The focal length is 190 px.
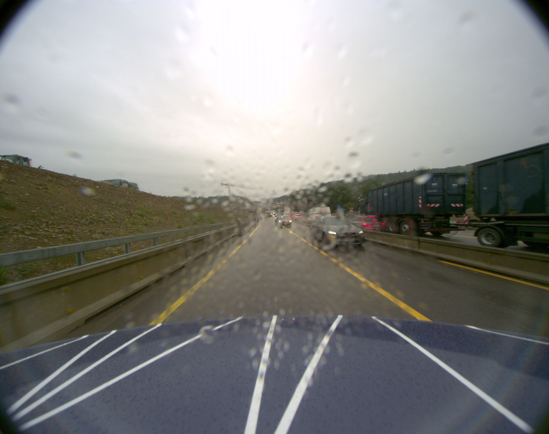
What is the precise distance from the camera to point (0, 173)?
31.2 feet

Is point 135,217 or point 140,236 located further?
point 135,217

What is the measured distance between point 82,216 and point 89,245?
350cm

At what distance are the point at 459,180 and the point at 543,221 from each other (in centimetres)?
429

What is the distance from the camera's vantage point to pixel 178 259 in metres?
6.11

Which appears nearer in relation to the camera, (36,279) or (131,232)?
(36,279)

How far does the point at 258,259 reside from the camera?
7.67 meters

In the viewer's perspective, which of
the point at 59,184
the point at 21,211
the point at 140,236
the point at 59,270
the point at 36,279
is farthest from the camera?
the point at 59,184

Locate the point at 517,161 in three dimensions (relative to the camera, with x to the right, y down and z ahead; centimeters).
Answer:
(870, -206, 693)

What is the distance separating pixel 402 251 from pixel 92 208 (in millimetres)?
16861

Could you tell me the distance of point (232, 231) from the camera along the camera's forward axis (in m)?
15.4

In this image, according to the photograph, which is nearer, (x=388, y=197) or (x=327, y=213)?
(x=388, y=197)

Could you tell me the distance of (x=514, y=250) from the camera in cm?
715

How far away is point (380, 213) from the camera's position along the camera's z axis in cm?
1575

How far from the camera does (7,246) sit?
585 centimetres

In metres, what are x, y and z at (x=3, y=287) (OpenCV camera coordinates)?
(-6.35, 1.58, 4.49)

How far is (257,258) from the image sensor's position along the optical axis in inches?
306

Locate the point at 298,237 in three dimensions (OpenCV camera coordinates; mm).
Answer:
(1621, 1350, 13897)

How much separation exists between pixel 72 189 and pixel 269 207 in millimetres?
65555

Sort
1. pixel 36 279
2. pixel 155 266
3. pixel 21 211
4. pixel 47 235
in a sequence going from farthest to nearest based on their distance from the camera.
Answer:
1. pixel 21 211
2. pixel 47 235
3. pixel 36 279
4. pixel 155 266

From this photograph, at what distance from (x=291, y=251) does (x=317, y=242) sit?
302 cm

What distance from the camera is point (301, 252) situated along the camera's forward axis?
8.61 m

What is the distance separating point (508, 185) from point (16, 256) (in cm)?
1657
